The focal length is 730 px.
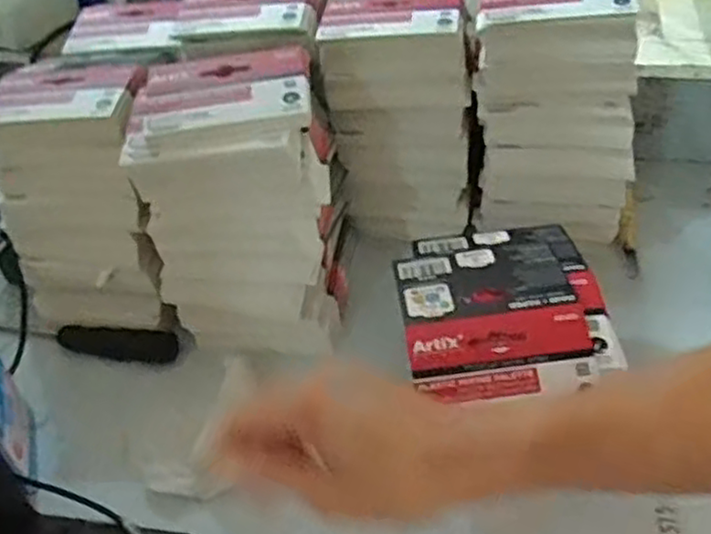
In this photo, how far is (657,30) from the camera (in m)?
0.690

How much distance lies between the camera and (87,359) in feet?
1.699

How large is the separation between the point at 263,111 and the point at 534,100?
196 millimetres

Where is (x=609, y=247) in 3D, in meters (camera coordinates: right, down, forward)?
(0.196, -0.015, 0.562)

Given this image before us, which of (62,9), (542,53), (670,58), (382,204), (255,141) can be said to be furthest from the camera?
(62,9)

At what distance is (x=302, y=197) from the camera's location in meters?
0.447

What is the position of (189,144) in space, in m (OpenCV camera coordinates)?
(-0.098, -0.072, 0.431)

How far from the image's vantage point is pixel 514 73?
1.630 ft

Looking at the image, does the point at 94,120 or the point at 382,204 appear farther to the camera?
the point at 382,204

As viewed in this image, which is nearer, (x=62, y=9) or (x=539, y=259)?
(x=539, y=259)

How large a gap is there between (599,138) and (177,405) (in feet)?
1.126

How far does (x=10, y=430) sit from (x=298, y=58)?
284 millimetres

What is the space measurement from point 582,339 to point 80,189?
331 millimetres

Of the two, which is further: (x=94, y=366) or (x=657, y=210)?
(x=657, y=210)

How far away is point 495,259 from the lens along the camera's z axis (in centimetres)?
44.8

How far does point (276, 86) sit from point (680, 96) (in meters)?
0.366

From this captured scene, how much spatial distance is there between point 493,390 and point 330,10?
31.4 cm

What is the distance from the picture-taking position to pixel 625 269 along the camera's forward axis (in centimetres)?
54.9

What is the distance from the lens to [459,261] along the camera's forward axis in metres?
0.451

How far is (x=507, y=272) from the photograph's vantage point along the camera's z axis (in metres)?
0.437

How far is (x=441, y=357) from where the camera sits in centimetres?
39.8

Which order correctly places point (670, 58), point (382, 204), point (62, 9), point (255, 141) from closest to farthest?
point (255, 141) < point (382, 204) < point (670, 58) < point (62, 9)

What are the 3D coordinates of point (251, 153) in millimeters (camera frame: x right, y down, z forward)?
(-61, -67, 429)
